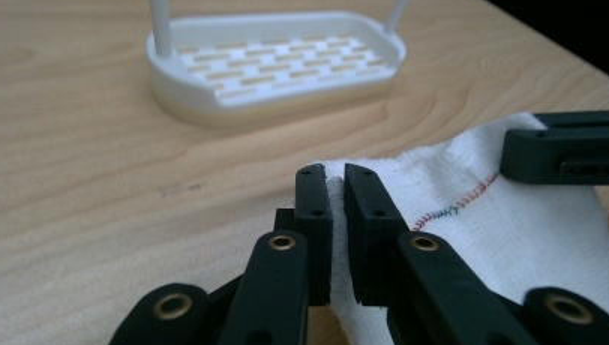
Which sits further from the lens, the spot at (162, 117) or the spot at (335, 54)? The spot at (335, 54).
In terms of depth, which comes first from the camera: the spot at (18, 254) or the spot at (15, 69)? The spot at (18, 254).
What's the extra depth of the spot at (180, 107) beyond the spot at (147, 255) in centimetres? About 4.1 cm.
